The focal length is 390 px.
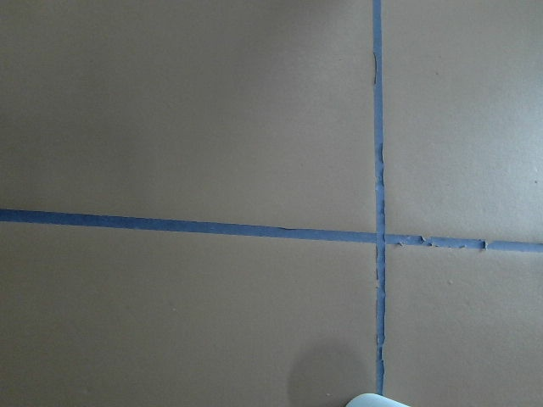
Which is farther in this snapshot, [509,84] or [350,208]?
[509,84]

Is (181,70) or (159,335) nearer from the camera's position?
(159,335)

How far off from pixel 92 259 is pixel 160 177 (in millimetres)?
88

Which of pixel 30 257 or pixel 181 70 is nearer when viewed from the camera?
pixel 30 257

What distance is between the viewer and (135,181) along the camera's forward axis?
34.2cm

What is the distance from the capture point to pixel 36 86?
33.1cm

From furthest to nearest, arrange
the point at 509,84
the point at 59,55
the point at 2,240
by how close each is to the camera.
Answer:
the point at 509,84
the point at 59,55
the point at 2,240

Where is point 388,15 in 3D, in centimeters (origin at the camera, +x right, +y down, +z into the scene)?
(12.7, -20.7, 42.9)

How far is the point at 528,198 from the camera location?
45.0 cm

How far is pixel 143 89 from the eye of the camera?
1.158 ft

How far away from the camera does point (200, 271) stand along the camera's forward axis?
0.348 m

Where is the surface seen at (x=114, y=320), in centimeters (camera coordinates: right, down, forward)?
(-12.9, 9.4, 32.6)

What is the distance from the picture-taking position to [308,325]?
367 mm

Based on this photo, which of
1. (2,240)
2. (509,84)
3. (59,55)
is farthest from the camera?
(509,84)

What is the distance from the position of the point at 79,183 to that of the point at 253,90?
0.177 m

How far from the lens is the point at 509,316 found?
1.394 feet

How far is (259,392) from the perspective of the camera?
0.349m

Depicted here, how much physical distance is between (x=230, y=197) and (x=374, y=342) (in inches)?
7.74

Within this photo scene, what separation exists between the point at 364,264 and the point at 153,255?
199 mm

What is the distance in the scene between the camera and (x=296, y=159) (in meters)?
0.383

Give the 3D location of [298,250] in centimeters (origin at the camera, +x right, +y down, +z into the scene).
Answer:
(2.5, 4.2, 37.3)

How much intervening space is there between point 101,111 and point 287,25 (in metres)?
0.199

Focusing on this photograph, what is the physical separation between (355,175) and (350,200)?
26 mm
